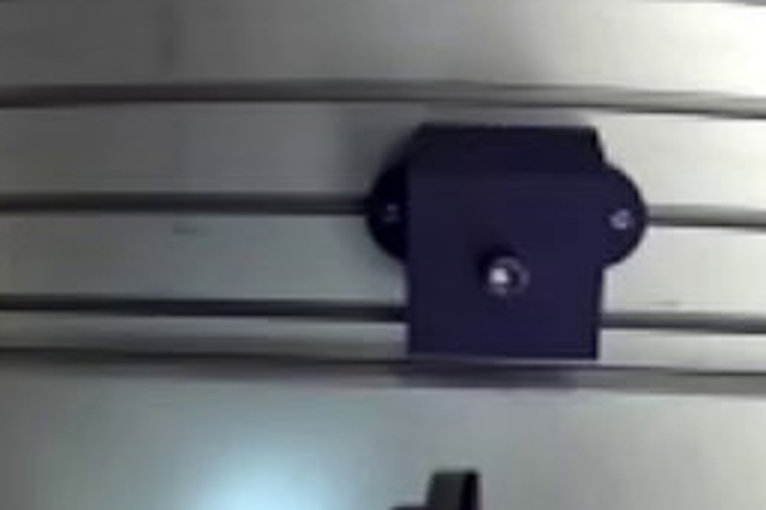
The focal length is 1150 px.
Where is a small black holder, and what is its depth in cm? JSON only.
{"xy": [502, 207], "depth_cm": 41.6}
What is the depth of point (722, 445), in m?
0.53
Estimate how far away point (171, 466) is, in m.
0.52
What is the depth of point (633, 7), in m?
0.45
